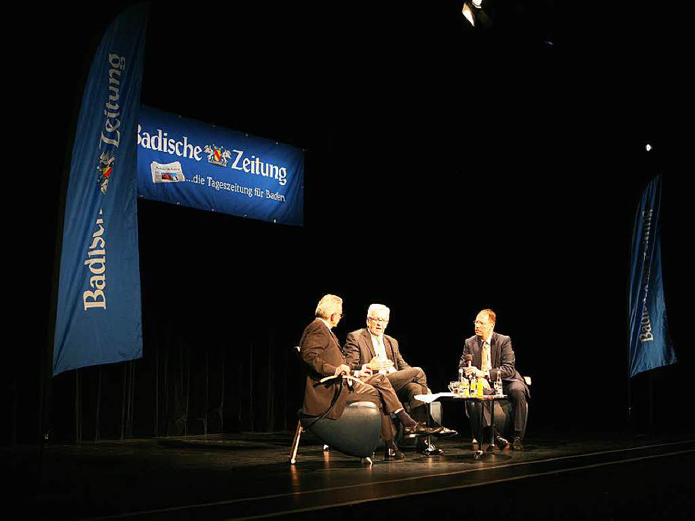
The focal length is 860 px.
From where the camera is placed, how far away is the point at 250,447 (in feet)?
23.9

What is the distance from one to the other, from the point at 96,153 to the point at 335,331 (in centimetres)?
558

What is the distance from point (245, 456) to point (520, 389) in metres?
2.25

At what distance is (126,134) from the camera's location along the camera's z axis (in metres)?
4.86

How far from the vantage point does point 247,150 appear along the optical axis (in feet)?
29.8

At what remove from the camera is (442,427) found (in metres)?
6.47

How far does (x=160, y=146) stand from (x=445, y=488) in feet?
16.2

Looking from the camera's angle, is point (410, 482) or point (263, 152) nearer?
point (410, 482)

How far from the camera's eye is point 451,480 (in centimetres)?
497

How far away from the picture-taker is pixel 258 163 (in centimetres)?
919

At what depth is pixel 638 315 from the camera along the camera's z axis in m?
8.67

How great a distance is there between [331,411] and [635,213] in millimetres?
4738

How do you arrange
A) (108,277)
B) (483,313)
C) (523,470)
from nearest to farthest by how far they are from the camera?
(108,277) → (523,470) → (483,313)

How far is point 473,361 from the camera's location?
7051 millimetres

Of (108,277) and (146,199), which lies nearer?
(108,277)

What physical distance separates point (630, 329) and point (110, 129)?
5828 millimetres

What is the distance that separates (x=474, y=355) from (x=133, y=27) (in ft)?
12.3

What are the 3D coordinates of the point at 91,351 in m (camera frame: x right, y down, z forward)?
(-1.36, 0.48, 4.57)

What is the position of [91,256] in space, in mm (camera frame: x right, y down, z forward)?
(-1368, -24, 4602)

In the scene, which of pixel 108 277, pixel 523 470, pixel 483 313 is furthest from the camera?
pixel 483 313

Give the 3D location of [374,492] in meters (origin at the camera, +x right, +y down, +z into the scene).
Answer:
(0.14, 1.20, 4.44)

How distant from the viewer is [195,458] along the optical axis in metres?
6.25

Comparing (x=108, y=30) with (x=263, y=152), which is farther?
(x=263, y=152)
